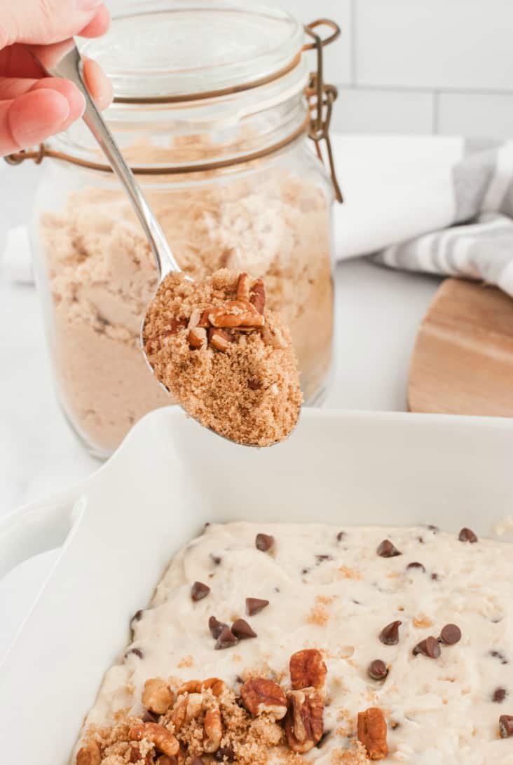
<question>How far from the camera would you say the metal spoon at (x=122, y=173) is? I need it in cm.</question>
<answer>45.4 centimeters.</answer>
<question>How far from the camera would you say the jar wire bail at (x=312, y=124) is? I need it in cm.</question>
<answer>52.9 centimeters.</answer>
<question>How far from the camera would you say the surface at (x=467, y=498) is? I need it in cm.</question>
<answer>48.4 centimeters.</answer>
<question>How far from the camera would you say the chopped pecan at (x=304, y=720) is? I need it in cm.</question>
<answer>42.3 centimeters.</answer>
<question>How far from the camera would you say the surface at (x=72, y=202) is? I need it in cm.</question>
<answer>50.8 centimeters.</answer>
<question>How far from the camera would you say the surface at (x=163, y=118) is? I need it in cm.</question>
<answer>48.0 centimeters.</answer>
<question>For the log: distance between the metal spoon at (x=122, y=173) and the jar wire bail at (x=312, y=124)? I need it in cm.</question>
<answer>10.1 centimeters.</answer>
